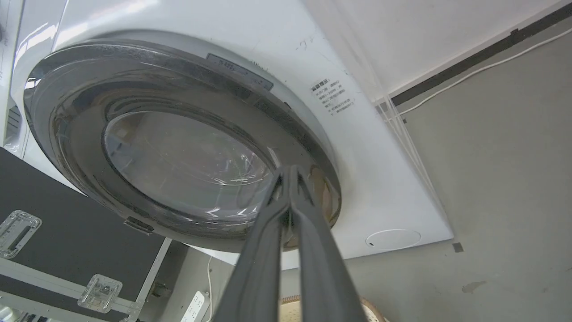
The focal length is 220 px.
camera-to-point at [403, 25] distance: 644 mm
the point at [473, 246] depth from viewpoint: 449 mm
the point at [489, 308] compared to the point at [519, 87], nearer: The point at [489, 308]
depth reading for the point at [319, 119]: 270 mm
